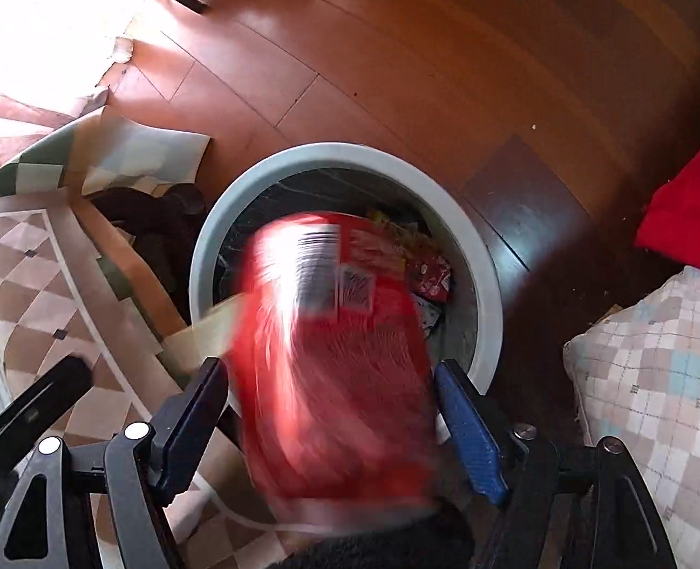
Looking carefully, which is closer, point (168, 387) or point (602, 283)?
point (168, 387)

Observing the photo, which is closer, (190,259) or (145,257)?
(145,257)

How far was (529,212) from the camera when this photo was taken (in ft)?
1.317

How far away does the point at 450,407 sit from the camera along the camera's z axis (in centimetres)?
10.4

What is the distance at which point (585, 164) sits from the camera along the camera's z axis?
0.356 meters

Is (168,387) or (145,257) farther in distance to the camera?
(145,257)

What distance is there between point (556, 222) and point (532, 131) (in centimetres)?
12.9

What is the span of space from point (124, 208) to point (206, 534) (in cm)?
49.5

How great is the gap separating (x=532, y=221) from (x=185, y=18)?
0.876 meters

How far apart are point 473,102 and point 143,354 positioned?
51.8cm

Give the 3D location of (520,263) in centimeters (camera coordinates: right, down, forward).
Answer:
(23.7, -2.8, 41.9)

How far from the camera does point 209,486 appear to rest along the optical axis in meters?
0.214

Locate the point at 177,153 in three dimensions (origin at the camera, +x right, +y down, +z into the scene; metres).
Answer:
(-0.317, -0.242, 0.523)

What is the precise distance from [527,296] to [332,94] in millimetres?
425

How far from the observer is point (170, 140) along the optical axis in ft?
1.657

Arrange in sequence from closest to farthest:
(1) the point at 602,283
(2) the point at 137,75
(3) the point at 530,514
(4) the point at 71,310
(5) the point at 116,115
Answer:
(3) the point at 530,514 → (4) the point at 71,310 → (1) the point at 602,283 → (5) the point at 116,115 → (2) the point at 137,75

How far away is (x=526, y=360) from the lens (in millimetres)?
435

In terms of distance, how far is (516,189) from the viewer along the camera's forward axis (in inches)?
15.83

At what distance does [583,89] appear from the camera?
33.0 cm

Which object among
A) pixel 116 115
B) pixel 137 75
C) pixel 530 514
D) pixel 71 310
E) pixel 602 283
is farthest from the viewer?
pixel 137 75

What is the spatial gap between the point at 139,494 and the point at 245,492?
0.250m

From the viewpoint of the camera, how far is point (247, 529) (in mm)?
248

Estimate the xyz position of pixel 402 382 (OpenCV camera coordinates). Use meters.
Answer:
(0.018, 0.034, 0.110)
